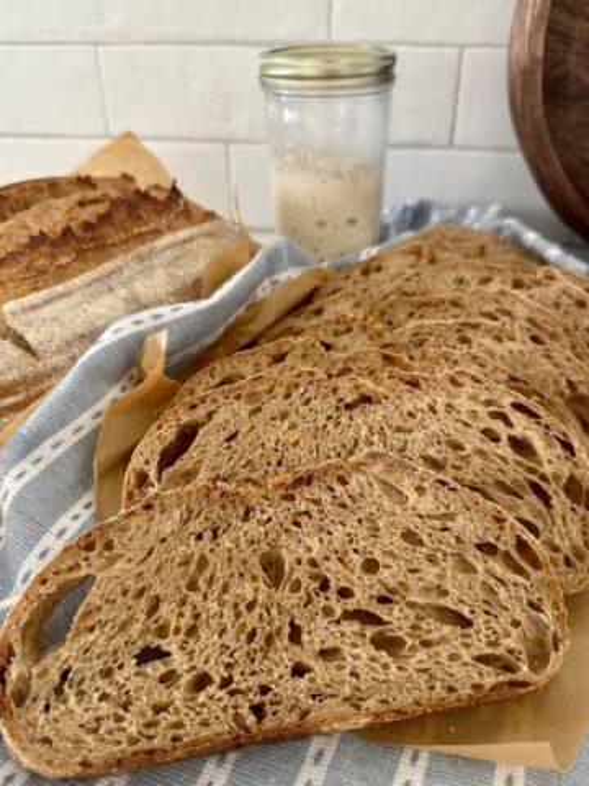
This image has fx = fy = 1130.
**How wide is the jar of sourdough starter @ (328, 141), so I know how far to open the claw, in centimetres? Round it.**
8

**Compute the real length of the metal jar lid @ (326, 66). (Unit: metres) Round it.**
0.09

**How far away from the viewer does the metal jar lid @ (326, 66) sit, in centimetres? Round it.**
73

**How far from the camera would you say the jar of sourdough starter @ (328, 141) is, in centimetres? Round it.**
77

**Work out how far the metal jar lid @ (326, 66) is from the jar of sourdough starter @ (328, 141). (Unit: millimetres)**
60

